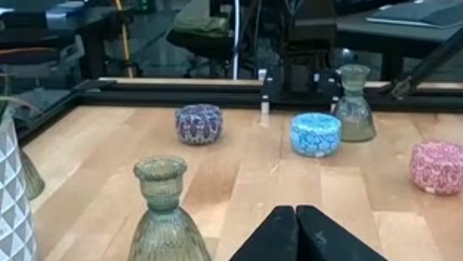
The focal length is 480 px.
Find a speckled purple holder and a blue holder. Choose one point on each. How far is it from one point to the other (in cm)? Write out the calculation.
Speckled purple holder: at (198, 116), depth ≈ 62.8 cm
Blue holder: at (317, 128), depth ≈ 58.6 cm
Gap in the image plane ≈ 15.0 cm
Depth gap = 62.8 − 58.6 = 4.2 cm
Straight-line distance = √(gap in the image plane² + depth gap²) = √(15.0² + 4.2²) = 15.6 cm
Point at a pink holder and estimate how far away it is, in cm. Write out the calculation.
Location: (441, 159)
Edges: (436, 194), (445, 143)
Size in the image = √((445 − 436)² + (194 − 143)²) = 52 px
True size ≈ 5.7 cm
Distance from the camera = focal length × true size ÷ size in the image = 480 × 5.7 ÷ 52 = 52.6 cm
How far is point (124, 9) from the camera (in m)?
2.582
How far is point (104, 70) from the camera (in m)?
2.440
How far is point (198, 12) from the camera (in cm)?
328.0
